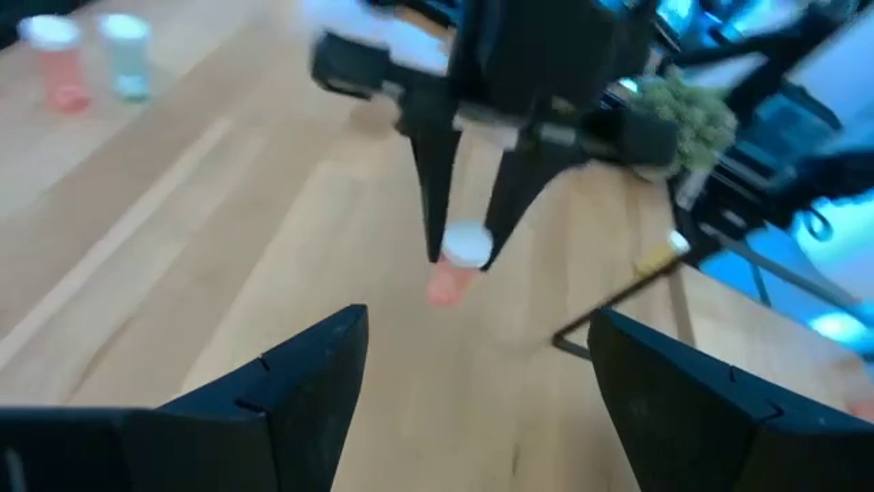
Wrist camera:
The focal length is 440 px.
The distance from the camera to the small pink bottle at pixel x=469, y=245 is 249mm.
The true width of the small pink bottle at pixel x=469, y=245 is 22mm.
